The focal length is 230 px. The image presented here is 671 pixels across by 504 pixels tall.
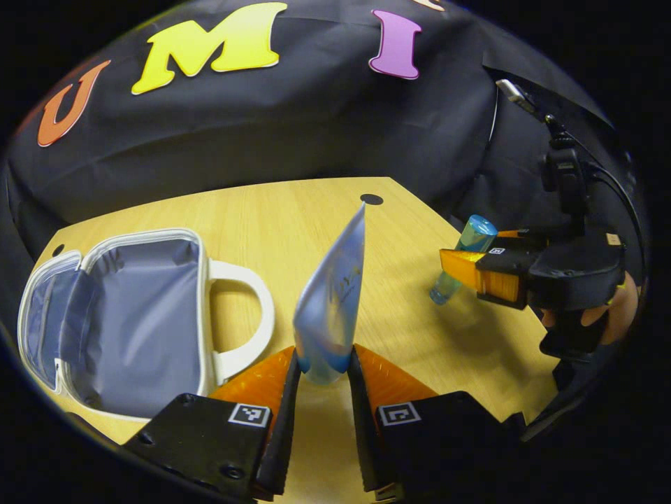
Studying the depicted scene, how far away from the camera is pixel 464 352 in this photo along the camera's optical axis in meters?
0.224

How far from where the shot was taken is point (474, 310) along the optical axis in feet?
0.909

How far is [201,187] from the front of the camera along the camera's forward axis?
417 mm

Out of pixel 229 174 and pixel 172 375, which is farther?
pixel 229 174

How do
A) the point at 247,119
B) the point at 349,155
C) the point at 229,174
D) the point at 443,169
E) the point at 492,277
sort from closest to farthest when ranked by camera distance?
1. the point at 492,277
2. the point at 247,119
3. the point at 229,174
4. the point at 349,155
5. the point at 443,169

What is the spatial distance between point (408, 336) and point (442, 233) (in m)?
0.267

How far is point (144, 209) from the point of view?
0.359 meters

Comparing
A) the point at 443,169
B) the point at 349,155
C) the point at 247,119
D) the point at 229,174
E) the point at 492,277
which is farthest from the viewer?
the point at 443,169

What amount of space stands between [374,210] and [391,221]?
0.152 ft

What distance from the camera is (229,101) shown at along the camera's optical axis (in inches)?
12.00

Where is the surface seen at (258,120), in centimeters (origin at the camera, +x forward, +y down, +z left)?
(35.7, -30.4, 15.4)

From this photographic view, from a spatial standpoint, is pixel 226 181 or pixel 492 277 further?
pixel 226 181

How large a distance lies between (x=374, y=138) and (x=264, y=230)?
1.198ft

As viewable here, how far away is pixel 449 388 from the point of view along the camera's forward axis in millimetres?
186

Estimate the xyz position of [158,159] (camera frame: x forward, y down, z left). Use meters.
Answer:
(0.320, -0.229, 0.377)

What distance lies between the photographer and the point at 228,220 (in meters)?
0.351

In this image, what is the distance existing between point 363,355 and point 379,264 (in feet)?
0.686

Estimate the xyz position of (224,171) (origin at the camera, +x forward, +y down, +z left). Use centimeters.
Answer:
(41.2, -20.2, 24.0)

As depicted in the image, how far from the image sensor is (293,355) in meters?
0.122

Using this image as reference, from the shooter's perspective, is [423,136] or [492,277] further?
[423,136]

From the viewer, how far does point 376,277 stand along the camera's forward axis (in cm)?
30.1

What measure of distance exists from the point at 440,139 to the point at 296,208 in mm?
475

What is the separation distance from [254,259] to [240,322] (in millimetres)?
106
